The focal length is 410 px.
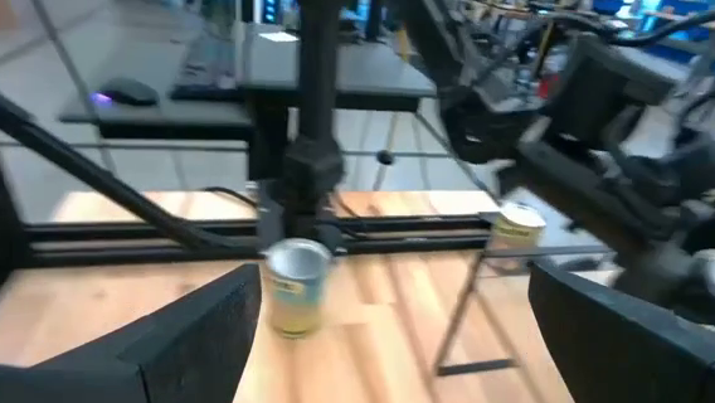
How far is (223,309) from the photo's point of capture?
0.271ft

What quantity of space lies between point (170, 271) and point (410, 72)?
777 mm

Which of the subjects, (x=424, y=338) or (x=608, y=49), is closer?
(x=608, y=49)

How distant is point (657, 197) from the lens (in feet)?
0.960

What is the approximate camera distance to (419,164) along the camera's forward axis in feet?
8.800

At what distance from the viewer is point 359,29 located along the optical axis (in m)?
1.268

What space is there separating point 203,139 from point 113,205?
248mm

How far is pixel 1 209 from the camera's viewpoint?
476 millimetres

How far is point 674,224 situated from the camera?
288 millimetres

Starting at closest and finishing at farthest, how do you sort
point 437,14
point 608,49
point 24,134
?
point 608,49 < point 437,14 < point 24,134

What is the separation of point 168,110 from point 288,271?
578 millimetres

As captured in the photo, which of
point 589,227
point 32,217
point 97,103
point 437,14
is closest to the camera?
point 589,227

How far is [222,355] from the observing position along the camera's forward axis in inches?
3.26

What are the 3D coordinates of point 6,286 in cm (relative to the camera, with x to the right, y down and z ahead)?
(-42.1, 10.2, 49.4)

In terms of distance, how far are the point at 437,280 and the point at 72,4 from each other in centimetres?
447.0

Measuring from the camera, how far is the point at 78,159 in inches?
18.41

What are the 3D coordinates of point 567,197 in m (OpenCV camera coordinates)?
(0.168, -0.003, 0.326)

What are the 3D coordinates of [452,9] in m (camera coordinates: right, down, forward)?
(0.085, -0.172, 0.368)

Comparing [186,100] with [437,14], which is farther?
[186,100]

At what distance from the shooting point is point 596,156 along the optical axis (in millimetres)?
326

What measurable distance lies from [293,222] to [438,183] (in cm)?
206.0

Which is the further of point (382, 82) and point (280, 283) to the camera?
point (382, 82)

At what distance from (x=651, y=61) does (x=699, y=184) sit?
94 millimetres
